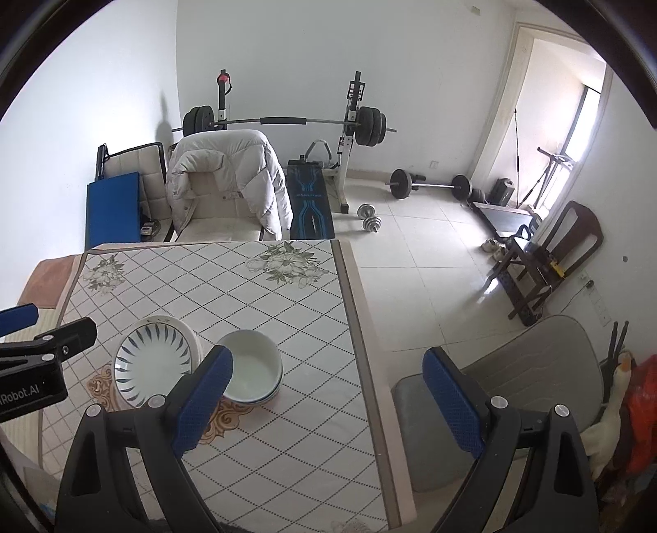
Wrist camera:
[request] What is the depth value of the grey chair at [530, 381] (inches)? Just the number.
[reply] 20.6
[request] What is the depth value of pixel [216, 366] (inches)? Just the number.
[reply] 3.9
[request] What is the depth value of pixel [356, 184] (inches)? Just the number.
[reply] 89.3
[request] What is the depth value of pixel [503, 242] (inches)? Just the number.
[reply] 75.7
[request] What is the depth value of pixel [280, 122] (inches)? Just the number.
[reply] 59.3
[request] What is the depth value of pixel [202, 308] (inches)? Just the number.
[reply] 19.3
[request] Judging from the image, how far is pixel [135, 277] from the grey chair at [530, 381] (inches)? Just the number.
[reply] 44.6
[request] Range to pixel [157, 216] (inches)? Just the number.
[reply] 42.0
